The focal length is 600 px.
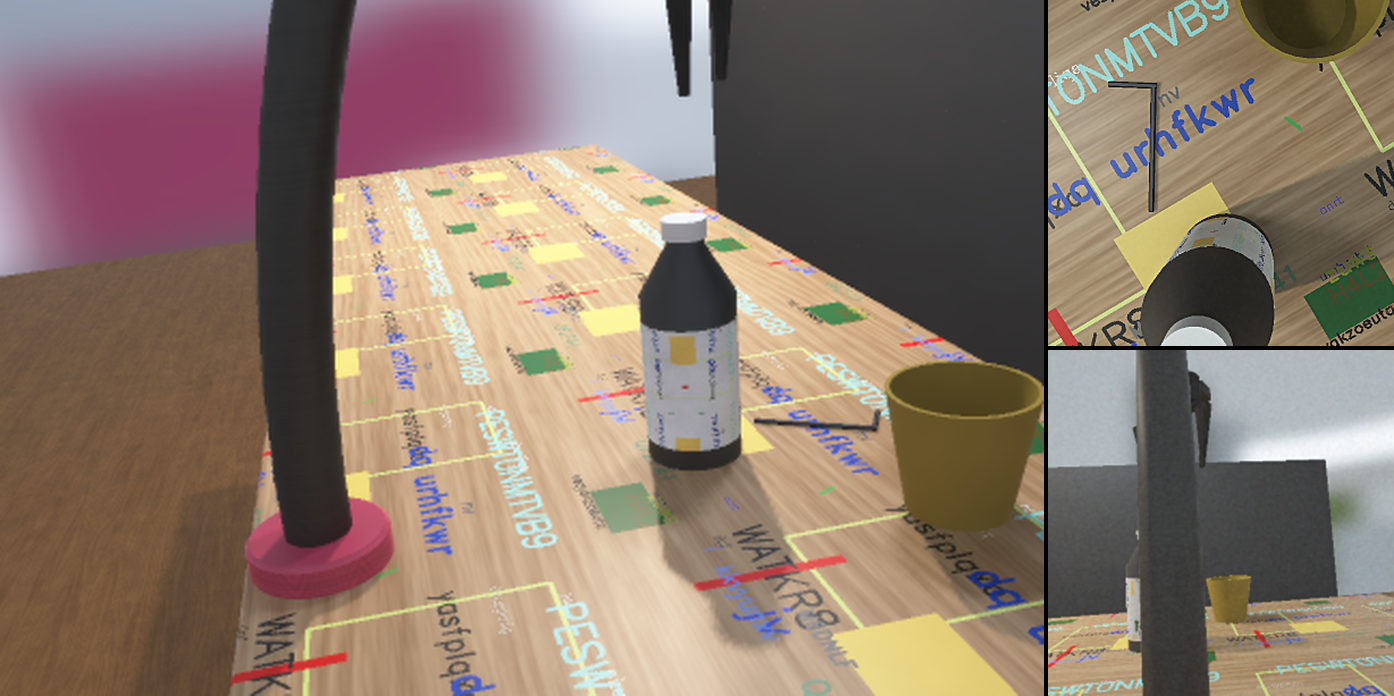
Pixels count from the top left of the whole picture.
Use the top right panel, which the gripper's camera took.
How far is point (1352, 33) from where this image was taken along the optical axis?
1.142ft

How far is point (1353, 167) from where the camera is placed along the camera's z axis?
15.81 inches

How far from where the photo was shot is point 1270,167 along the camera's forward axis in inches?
16.01

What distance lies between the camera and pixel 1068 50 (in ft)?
1.347

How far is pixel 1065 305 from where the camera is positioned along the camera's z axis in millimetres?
428

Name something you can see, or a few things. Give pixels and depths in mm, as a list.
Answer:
- bottle (1210, 305): 270 mm
- hex key (1152, 130): 408 mm

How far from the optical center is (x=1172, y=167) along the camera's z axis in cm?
41.2

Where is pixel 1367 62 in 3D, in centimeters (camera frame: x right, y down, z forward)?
(9.9, -7.4, 39.4)

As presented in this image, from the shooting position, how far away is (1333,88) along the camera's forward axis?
39.8 centimetres

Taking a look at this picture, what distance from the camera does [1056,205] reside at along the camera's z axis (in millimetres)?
422
